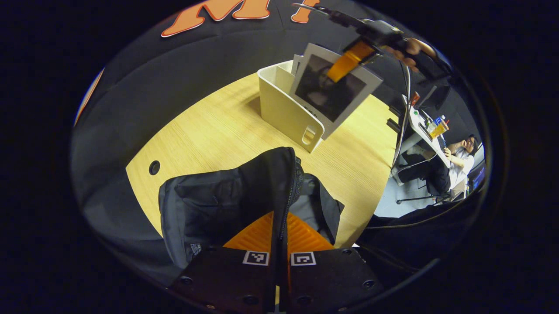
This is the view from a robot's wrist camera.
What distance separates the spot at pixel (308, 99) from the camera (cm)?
29.0 cm
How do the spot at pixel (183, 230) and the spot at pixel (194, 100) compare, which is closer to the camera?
the spot at pixel (183, 230)
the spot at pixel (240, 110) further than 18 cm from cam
yep
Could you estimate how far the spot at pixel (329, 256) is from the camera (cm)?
6.0 cm
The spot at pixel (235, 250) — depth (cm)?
6.7 cm
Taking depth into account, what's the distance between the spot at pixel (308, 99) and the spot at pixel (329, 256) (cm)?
32.3 cm
